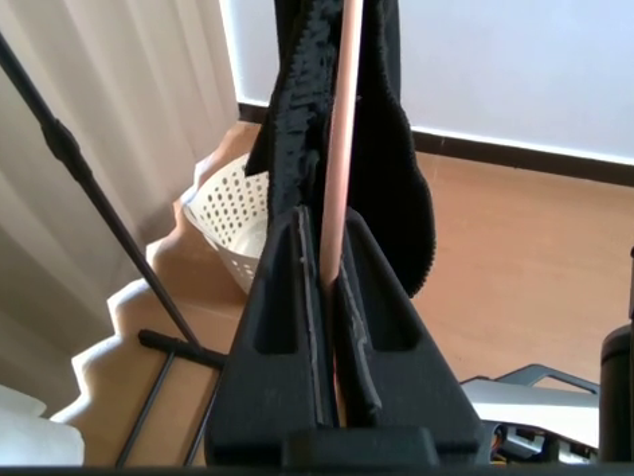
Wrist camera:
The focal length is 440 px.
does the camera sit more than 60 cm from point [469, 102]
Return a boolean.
True
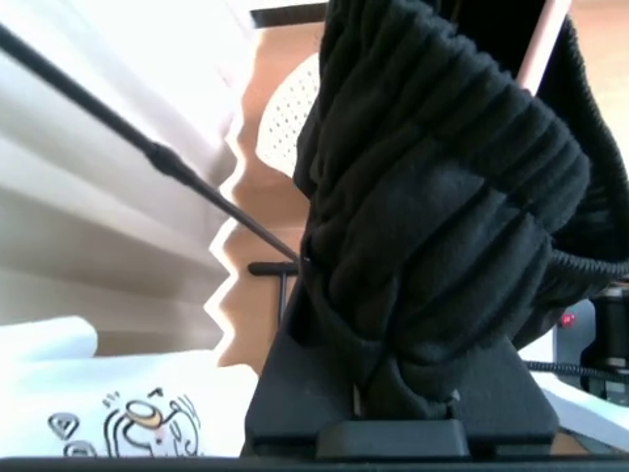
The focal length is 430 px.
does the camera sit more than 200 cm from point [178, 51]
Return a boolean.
False
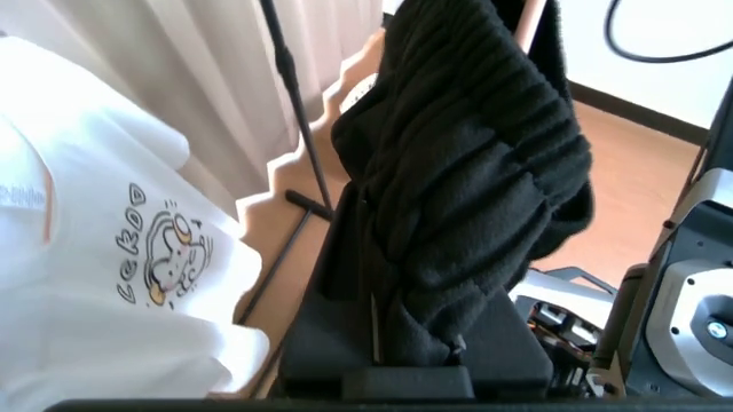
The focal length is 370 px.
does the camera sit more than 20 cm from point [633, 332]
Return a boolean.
True
